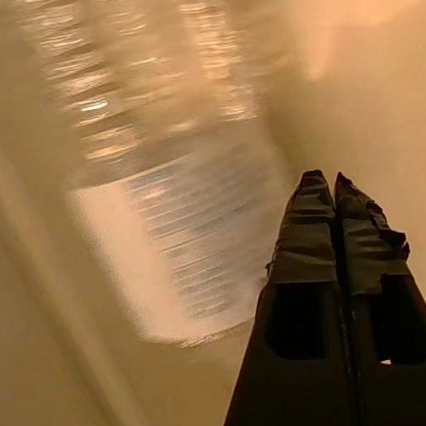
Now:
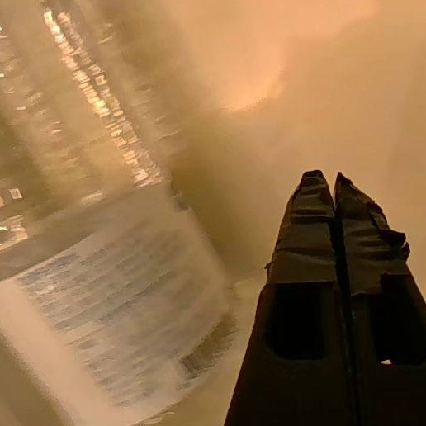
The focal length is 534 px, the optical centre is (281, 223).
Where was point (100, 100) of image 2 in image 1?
[201, 34]
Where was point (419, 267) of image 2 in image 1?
out of view
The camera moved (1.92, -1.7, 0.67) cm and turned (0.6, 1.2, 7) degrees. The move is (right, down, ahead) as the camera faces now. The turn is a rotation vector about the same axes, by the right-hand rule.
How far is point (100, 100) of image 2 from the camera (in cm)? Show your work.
In image 1: (201, 34)
Lens distortion: small
With the camera's turn undone = (201, 34) rotated by (-0.6, -1.2, -7) degrees = (168, 51)
Shift in x = 168 - 100 = 68 px
Pixels from centre = 168 - 281 = -113 px
Depth = (focal length × move right - pixels from centre × move ahead) / shift = (534 × 1.92 - (-113) × 0.67) / 68 = (1025.28 - (-75.71)) / 68 = 1100.99 / 68 = 16.2 cm
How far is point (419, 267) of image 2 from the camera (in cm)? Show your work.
In image 1: out of view, so can't triangulate
Depth ≈ 19.8 cm
